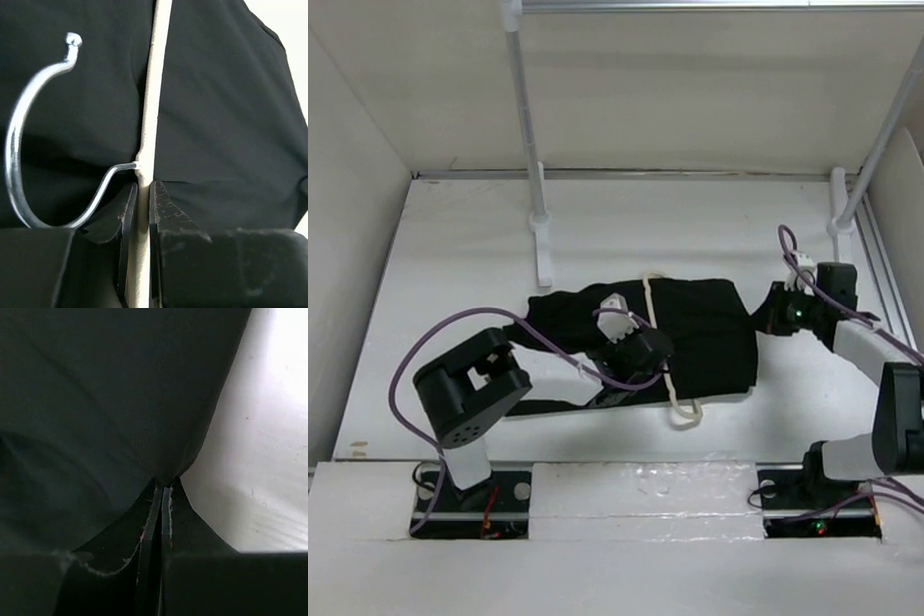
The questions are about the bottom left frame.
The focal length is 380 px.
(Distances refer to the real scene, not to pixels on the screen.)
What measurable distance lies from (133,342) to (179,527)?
132 millimetres

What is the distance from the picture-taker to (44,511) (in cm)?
25.0

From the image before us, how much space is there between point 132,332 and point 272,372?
0.078 metres

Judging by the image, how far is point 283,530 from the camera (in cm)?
17.7

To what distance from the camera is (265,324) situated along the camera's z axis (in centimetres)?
16.6

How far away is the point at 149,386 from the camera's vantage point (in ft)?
0.641

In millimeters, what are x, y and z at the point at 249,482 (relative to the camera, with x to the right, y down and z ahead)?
(47, 10, 183)

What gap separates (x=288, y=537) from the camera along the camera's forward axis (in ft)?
0.578

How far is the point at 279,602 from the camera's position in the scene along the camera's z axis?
0.031 meters

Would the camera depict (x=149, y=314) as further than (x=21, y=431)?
No

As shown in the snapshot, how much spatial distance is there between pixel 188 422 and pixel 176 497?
0.075 meters

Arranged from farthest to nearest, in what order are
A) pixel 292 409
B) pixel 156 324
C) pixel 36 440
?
pixel 36 440
pixel 156 324
pixel 292 409

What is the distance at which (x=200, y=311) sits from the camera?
0.576 feet

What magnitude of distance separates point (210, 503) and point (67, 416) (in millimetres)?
101

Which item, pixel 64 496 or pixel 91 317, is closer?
pixel 91 317

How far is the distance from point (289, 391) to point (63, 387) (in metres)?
0.134

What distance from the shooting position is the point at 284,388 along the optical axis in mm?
166

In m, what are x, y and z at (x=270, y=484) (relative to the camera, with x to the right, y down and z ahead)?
(0.056, 0.011, 0.177)

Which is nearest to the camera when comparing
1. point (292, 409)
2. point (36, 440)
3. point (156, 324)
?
point (292, 409)

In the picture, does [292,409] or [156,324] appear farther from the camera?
[156,324]

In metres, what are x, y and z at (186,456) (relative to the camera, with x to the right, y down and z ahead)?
(0.017, -0.003, 0.191)

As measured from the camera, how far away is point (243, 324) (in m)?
0.169

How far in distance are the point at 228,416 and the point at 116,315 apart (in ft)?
0.274
